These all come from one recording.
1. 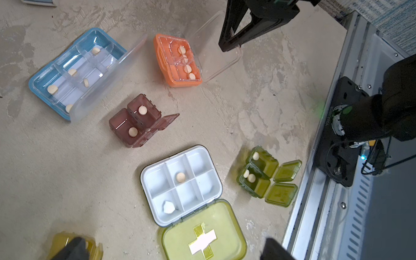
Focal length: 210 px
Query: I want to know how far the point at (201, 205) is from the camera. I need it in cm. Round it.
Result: Roughly 25cm.
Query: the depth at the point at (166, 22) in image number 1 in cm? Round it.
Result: Its depth is about 32cm.
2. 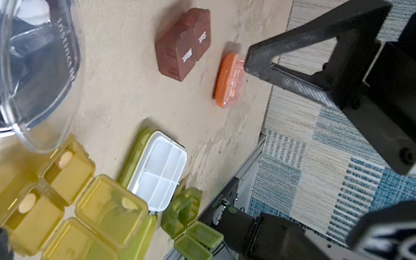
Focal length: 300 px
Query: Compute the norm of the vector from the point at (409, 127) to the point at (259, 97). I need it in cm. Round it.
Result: My estimate is 45cm.
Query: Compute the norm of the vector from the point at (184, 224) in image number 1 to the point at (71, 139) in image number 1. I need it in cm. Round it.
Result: ~16cm
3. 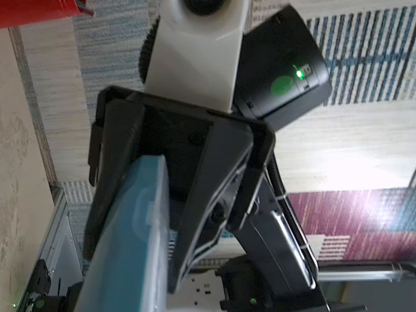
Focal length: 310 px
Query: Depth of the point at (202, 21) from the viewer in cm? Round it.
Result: I'd estimate 15cm.
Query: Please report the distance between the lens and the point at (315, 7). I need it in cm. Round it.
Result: Estimated at 62cm.
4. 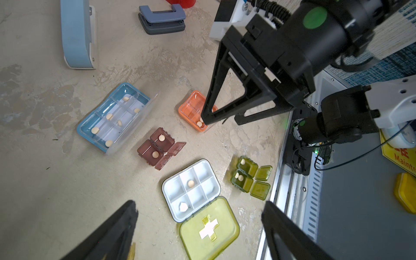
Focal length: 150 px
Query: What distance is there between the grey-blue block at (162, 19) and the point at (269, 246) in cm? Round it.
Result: Approximately 40cm.
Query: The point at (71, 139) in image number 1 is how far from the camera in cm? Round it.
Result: About 22cm from the camera.
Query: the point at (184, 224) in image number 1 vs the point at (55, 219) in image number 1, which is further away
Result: The point at (184, 224) in image number 1 is farther.
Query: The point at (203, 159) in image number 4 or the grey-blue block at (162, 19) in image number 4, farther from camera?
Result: The grey-blue block at (162, 19) in image number 4, it's more distant.
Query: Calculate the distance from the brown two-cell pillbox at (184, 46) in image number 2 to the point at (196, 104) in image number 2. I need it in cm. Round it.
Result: My estimate is 12cm.
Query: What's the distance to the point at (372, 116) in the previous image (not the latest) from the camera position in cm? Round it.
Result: The depth is 74cm.
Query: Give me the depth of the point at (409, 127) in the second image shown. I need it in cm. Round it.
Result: The camera is 19cm from the point at (409, 127) in the second image shown.
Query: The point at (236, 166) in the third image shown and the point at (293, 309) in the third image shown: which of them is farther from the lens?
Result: The point at (293, 309) in the third image shown is deeper.
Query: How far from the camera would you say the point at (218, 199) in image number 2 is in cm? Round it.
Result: The point at (218, 199) in image number 2 sits about 59cm away.
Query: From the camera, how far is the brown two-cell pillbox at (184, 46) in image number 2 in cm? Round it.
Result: About 24cm.
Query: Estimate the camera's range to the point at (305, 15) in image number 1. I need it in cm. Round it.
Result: About 48cm from the camera.
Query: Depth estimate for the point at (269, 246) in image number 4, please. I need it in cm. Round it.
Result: 9cm from the camera.
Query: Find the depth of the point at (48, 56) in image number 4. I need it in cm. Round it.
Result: That's 26cm.
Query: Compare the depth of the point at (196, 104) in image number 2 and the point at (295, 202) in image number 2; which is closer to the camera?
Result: The point at (196, 104) in image number 2 is nearer the lens.
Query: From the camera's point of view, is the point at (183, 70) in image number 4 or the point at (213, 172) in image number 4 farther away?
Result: The point at (183, 70) in image number 4 is further away.
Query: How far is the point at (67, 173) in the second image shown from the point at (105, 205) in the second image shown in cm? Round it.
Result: Roughly 3cm.
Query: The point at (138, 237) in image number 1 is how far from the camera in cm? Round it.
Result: It's 22cm away.
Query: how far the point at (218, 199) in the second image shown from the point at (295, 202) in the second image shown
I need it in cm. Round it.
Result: roughly 35cm
